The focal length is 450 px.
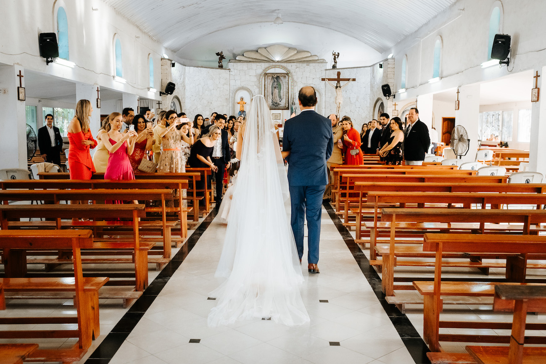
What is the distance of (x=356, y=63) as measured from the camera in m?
19.5

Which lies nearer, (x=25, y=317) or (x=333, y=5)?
(x=25, y=317)

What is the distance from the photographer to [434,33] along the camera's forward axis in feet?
40.8

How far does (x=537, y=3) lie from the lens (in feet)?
24.0

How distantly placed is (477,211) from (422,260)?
5.52ft

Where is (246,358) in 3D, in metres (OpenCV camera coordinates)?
(-0.15, 1.03, 2.63)

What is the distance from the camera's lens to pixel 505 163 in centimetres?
1114

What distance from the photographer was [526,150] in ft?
46.5

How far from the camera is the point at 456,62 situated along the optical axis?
36.1 feet

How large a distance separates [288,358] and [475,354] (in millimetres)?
1056

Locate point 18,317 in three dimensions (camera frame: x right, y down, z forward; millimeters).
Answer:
(-1727, 916, 3057)

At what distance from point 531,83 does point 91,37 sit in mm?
10827

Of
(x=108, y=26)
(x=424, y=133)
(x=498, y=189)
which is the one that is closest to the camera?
(x=498, y=189)

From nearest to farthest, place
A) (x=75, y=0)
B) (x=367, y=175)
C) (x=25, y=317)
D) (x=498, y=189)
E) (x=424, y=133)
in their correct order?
(x=25, y=317) < (x=498, y=189) < (x=367, y=175) < (x=424, y=133) < (x=75, y=0)

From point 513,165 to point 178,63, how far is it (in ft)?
38.9

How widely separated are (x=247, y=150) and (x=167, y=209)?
80.9 inches

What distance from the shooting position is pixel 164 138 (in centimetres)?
628

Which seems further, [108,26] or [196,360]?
[108,26]

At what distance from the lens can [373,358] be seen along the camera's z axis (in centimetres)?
265

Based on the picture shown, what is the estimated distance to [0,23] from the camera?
6.57m

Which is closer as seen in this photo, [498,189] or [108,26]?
[498,189]

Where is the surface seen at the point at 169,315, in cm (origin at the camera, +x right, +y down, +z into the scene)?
(-75, 97, 326)

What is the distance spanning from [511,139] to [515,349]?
1692 centimetres
